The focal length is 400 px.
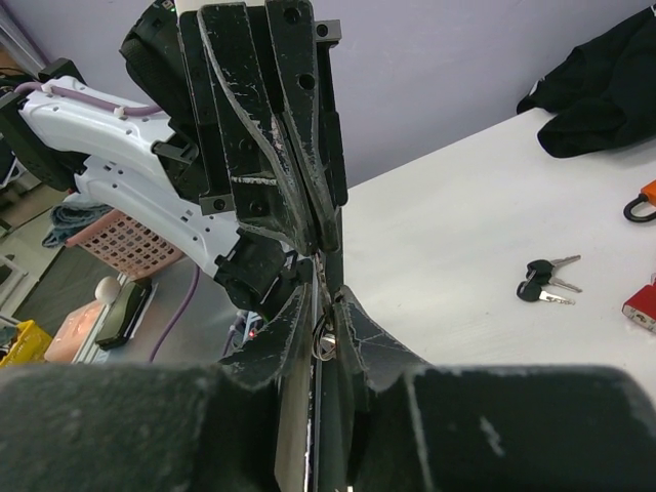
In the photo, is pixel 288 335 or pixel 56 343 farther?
pixel 56 343

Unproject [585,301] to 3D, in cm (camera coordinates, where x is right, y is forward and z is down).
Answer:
(25.3, 38.9, 5.4)

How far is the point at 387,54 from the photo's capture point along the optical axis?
2.092 ft

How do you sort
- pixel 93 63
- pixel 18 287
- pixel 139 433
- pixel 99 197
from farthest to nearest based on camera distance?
pixel 18 287
pixel 93 63
pixel 99 197
pixel 139 433

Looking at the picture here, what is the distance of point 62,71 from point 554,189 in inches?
22.71

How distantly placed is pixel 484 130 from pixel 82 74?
2.202 ft

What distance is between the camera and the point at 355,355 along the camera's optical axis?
0.273ft

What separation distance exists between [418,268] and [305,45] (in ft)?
1.295

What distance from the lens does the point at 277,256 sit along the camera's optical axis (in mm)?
516

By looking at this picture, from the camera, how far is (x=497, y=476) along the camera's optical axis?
30 millimetres

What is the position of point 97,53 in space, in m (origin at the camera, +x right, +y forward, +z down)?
(-0.368, 0.634, -0.310)

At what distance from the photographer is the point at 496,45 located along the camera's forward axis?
2.044 ft

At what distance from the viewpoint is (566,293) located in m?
0.404

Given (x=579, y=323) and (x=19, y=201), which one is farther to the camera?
(x=19, y=201)

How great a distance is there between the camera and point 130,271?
85.8 cm

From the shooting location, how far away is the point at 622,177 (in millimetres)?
461

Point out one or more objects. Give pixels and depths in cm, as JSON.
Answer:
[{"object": "pink basket", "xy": [128, 247], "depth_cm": 82.2}]

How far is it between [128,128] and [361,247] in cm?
36.2
